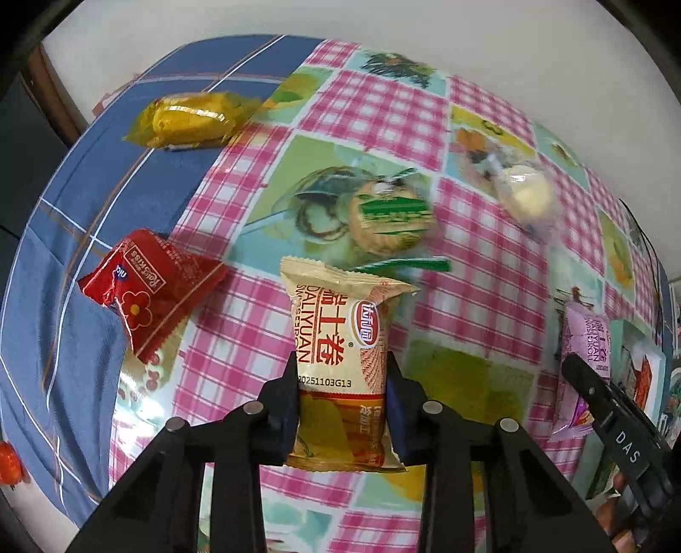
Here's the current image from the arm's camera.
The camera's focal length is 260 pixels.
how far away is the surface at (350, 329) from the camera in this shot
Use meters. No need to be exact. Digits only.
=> 0.10
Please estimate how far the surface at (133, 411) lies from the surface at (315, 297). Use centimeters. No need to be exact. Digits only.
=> 15
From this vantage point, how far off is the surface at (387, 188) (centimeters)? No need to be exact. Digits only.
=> 15
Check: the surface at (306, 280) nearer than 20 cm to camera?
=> yes
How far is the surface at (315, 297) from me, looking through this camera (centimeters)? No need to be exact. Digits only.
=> 10
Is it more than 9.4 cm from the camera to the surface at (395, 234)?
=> yes
